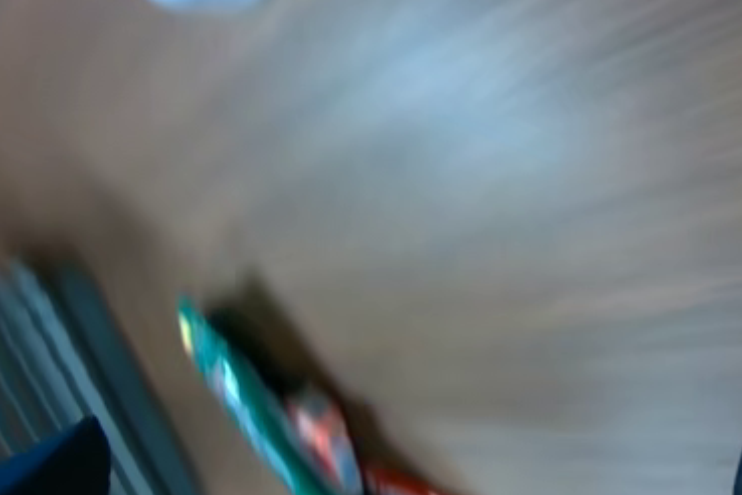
> Does the TCP fall short of the green packet after 0.5 m along its heading? Return JSON.
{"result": false}
> What's the sideways correction so the jaws line up with the green packet in meters? Return JSON. Use signs: + is left.
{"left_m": 0.136}
